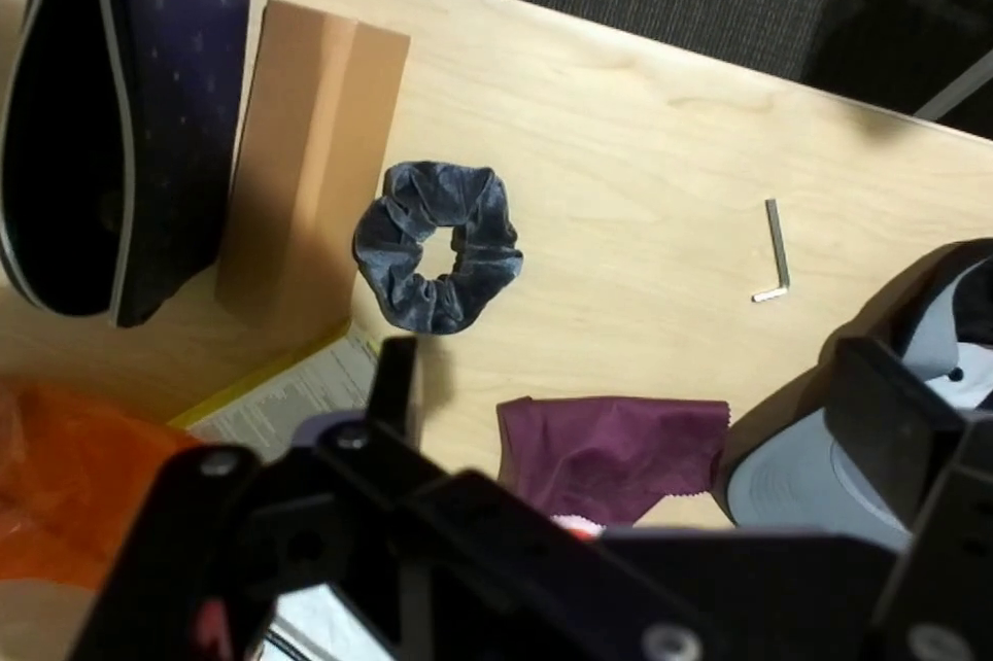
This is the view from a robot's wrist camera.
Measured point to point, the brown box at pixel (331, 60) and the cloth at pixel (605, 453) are 10.5 in apart.
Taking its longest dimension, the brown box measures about 6.1 in.
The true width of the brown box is 2.7 in.
